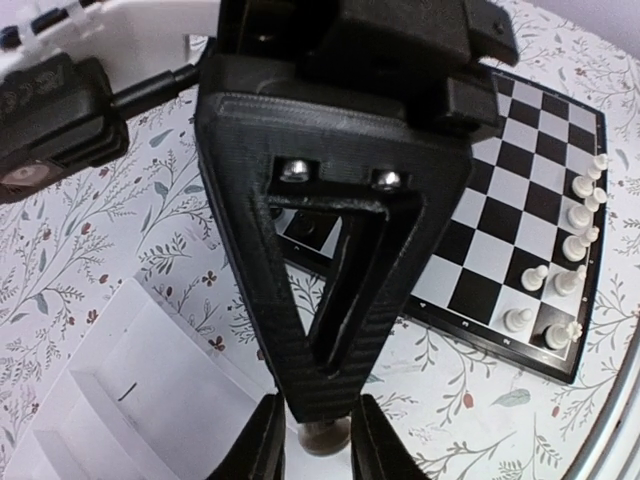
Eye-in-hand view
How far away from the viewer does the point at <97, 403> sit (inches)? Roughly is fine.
8 inches
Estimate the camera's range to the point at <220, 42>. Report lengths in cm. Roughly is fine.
7 centimetres
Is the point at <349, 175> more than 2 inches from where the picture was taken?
yep
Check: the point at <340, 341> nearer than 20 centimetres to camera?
yep
